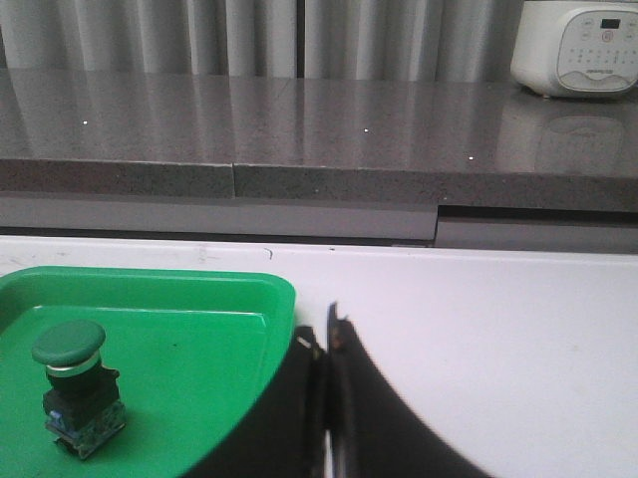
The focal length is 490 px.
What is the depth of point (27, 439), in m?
0.309
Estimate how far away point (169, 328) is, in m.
0.410
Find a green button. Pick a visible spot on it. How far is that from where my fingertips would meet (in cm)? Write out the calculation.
Where the fingertips would meet: at (328, 362), depth ≈ 11.7 cm
Green button: at (75, 389), depth ≈ 28.4 cm
Ahead = object depth - fingertip depth = 28.4 - 11.7 = 16.7 cm
Right of the fingertips ≈ -14.1 cm
Down from the fingertips ≈ 6.1 cm
Total distance = sqrt(ahead^2 + right^2 + down^2) = sqrt(16.7^2 + (-14.1)^2 + 6.1^2) = 22.7 cm
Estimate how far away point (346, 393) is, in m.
0.082
